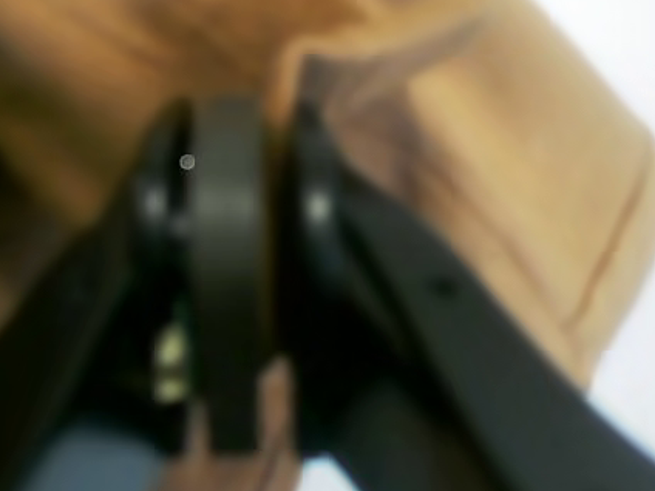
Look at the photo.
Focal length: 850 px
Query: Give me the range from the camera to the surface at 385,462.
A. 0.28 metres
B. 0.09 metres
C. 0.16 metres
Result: B
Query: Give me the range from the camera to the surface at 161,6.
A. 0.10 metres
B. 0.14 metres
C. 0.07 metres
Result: B
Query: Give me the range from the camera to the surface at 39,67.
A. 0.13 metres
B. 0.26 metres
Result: A
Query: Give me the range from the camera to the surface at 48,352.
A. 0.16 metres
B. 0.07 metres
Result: B
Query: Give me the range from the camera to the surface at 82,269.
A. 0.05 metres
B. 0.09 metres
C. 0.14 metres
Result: B
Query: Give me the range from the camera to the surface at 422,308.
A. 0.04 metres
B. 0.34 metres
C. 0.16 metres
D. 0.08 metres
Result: D
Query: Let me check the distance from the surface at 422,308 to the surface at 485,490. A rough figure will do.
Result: 0.02 metres
